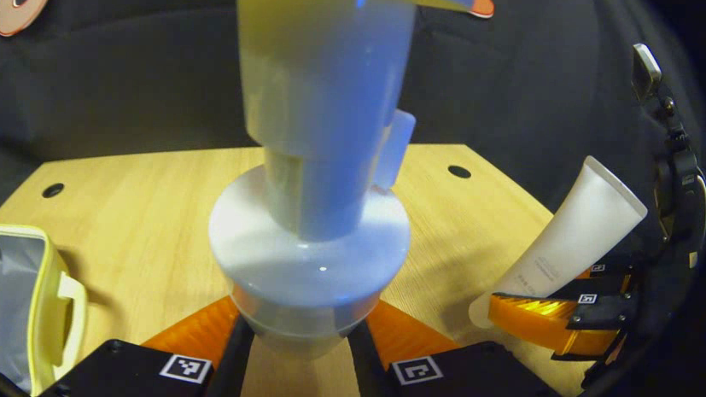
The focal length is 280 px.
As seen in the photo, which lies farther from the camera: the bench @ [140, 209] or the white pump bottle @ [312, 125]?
The bench.
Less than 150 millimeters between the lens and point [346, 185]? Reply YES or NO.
YES.
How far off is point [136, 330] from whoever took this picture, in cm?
19.0 centimeters.
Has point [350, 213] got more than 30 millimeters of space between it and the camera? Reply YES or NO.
YES.
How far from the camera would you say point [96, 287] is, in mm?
206 millimeters.
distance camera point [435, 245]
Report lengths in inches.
14.0 inches.
